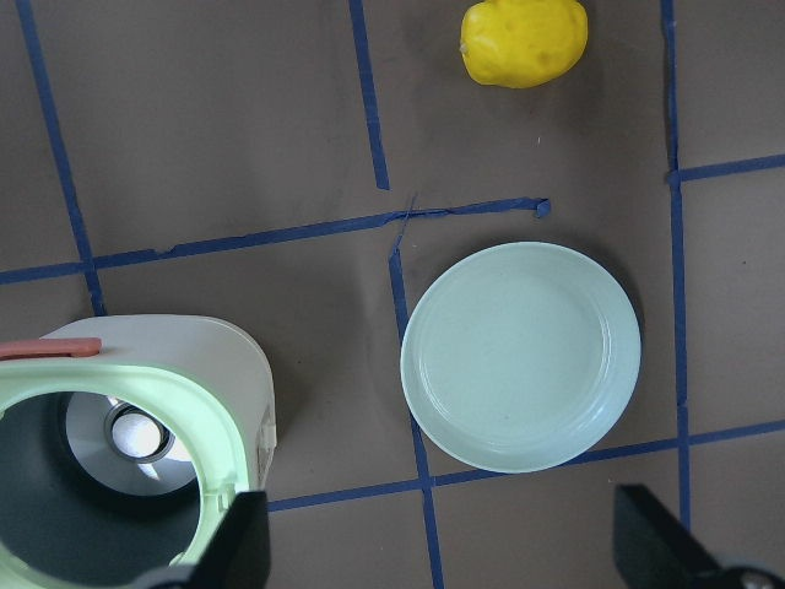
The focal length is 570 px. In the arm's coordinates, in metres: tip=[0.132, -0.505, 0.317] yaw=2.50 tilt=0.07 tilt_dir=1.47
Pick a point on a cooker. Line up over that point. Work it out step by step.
Cooker: pixel (122, 442)
Where the gripper would land: (396, 305)
Gap right in the image: about -0.206 m
Gap up in the image: about -0.088 m
Image right, in the arm's axes = (cos(yaw), sin(yaw)) = (cos(2.50), sin(2.50)) = (-0.801, 0.598)
Image up, in the arm's axes = (-sin(yaw), cos(yaw)) = (-0.598, -0.801)
Move = gap right * image right + gap up * image up = -0.206 * (-0.801, 0.598) + (-0.088) * (-0.598, -0.801) = (0.218, -0.053) m
Goal = tip + move = (0.132, -0.505) + (0.218, -0.053) = (0.350, -0.558) m
Distance to move = sqrt(0.218^2 + (-0.053)^2) = 0.224 m
Lined up before the move (within 0.02 m)? 0.224 >= 0.02, so no
